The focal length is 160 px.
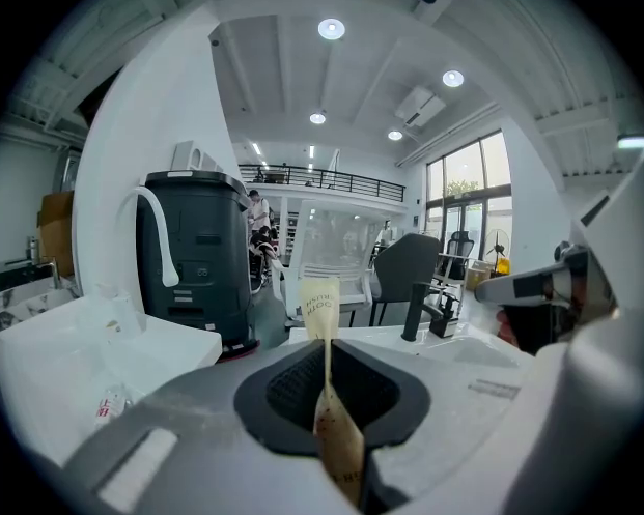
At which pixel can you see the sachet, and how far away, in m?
[320, 307], 0.106 m

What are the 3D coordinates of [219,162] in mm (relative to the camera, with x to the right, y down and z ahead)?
(-1790, -1679, 2201)

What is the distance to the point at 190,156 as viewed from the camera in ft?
4.552

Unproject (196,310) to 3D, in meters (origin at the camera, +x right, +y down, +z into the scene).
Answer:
(-0.628, 0.264, 0.636)

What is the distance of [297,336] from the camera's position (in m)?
0.390

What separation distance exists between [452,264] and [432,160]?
4.848 meters

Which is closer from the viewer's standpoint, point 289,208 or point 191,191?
point 191,191

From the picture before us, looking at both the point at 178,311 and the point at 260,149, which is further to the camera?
the point at 260,149

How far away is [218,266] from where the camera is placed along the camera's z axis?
0.678 meters

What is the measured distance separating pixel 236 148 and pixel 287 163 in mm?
1996

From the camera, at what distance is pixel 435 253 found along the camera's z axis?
790 mm

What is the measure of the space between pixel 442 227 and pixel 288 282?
5356 mm

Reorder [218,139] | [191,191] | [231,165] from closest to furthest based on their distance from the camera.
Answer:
[191,191]
[218,139]
[231,165]

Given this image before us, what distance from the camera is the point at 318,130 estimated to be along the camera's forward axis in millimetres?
4611

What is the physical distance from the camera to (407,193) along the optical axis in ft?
17.703

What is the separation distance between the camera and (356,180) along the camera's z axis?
5.404 metres

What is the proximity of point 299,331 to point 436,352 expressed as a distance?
38.4 centimetres

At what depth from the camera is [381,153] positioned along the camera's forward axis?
5.106 m
